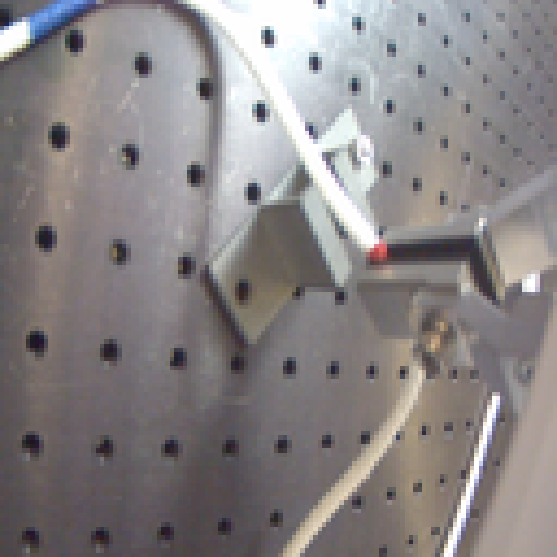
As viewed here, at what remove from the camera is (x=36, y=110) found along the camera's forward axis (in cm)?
12.5

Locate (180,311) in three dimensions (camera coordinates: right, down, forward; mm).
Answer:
(-35, 8, 156)

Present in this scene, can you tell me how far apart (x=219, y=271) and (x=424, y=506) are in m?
0.169

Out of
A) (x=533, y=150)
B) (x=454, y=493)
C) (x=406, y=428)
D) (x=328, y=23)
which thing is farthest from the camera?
(x=533, y=150)

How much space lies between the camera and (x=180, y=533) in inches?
6.18

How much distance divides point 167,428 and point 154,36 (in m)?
0.103

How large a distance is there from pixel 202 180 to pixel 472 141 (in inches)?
7.32

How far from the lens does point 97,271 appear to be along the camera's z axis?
0.139m

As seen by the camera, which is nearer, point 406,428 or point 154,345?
point 154,345

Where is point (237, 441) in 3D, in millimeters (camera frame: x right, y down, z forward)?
(-17, 46, 171)

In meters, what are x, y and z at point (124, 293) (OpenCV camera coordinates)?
(-0.052, 0.003, 0.144)

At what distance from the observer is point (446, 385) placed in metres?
0.254

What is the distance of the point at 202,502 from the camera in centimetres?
16.2

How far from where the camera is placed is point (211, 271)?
6.25 inches

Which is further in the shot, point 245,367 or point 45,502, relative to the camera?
point 245,367

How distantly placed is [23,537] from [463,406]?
0.795 ft

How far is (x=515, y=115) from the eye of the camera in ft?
1.010

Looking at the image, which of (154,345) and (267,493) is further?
(267,493)

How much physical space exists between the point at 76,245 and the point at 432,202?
18.4 centimetres

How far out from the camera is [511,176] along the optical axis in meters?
0.302

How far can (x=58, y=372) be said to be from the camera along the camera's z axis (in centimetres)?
13.1

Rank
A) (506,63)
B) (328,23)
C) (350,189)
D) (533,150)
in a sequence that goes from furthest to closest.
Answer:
(533,150) → (506,63) → (328,23) → (350,189)

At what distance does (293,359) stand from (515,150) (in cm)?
23.3
